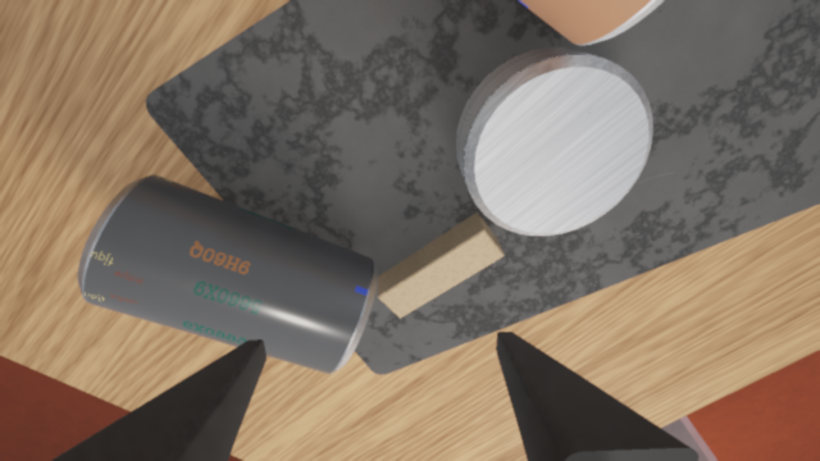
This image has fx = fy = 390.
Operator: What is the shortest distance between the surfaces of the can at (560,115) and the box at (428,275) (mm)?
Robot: 9
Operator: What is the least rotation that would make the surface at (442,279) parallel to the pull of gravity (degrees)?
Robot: 90
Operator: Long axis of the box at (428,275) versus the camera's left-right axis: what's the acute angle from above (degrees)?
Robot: 37
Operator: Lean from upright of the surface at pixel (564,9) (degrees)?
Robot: 27
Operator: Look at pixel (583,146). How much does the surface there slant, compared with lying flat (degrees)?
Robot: 0
